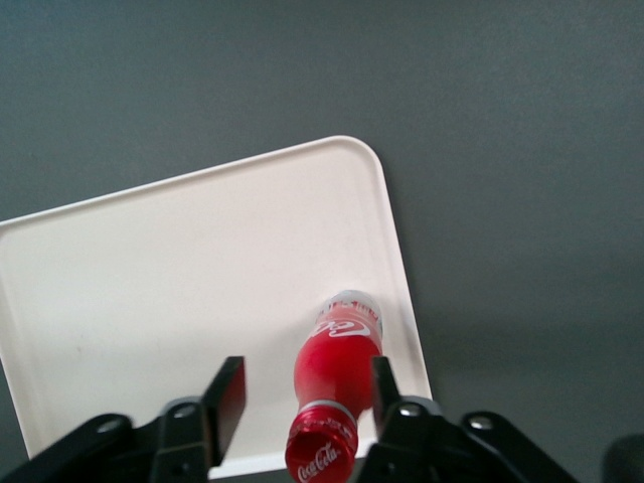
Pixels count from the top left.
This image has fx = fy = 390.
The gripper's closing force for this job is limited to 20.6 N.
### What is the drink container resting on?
The drink container is on the tray.

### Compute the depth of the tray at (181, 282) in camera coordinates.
Looks like 13.2 in.

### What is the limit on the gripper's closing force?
The closing force is limited to 20.6 N.

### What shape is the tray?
Rectangular with rounded corners

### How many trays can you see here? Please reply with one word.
One

